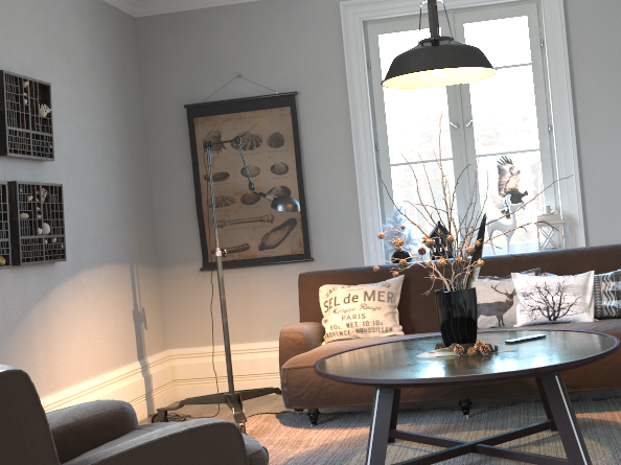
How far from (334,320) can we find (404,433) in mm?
1163

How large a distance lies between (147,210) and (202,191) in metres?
0.39

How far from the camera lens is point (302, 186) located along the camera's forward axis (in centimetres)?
620

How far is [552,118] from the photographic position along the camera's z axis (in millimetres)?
5864

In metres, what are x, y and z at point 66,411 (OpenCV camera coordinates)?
(-0.81, 0.59, 3.13)

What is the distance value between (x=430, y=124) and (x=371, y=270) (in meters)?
1.16

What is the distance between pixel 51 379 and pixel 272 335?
1.78 meters

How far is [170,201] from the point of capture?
644cm

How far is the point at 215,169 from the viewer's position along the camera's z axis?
6325 mm

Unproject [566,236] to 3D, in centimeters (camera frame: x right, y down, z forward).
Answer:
(164, 3, 586)

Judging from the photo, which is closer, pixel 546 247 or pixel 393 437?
pixel 393 437

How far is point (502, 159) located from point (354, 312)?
1534 millimetres

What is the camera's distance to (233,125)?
6.29 metres

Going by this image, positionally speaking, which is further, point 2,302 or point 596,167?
point 596,167

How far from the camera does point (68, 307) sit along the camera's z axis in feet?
16.9

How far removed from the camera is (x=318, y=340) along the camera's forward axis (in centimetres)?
530

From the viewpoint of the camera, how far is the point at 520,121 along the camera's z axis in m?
5.96

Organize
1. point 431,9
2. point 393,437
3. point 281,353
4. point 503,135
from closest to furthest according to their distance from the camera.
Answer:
1. point 431,9
2. point 393,437
3. point 281,353
4. point 503,135

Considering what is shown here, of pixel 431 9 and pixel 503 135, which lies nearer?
pixel 431 9

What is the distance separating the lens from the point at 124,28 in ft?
20.6

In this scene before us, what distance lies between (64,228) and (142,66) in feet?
5.96

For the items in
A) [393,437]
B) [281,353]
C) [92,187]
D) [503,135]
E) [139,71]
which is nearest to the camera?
[393,437]

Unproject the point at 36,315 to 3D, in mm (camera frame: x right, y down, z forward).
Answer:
(-1392, 420, 4805)
